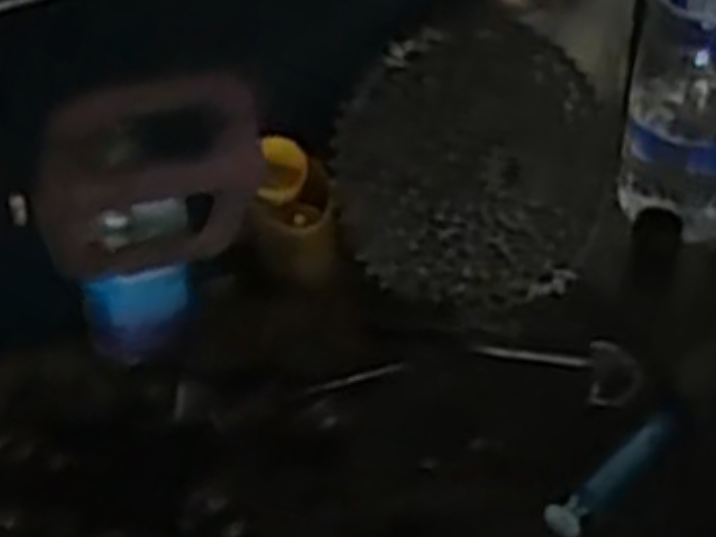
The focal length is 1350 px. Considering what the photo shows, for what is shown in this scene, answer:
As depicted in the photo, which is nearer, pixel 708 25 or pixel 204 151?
pixel 204 151

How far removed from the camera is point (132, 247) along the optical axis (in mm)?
610

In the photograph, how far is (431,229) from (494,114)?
8.5 cm

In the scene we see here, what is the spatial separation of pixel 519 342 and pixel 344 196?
0.149 metres

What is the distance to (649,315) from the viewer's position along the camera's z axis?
2.970ft

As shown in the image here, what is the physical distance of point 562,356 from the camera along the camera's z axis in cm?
87.2

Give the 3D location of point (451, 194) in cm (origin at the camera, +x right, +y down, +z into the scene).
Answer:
(6.0, -4.7, 86.5)

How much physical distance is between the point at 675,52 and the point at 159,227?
1.504 feet

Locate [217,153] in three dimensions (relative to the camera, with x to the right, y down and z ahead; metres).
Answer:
(-0.062, -0.051, 0.601)

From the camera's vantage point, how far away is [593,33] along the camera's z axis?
3.390 ft

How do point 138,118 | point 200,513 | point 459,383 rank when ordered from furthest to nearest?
point 459,383 > point 200,513 > point 138,118

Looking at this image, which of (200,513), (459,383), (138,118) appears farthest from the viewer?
(459,383)

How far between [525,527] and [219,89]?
0.322m

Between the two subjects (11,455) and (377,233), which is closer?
(11,455)

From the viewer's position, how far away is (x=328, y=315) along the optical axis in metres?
0.864

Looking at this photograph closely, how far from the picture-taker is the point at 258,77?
0.861 meters

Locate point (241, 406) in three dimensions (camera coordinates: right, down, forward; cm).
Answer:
(-6.9, 8.2, 80.6)

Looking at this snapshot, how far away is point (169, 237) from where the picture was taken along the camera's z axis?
62.3 centimetres

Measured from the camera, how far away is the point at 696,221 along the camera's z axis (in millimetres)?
965

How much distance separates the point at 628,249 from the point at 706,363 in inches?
4.57

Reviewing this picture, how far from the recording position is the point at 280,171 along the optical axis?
2.905 feet

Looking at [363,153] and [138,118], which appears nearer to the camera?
[138,118]

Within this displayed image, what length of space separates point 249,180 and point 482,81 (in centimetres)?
30.3
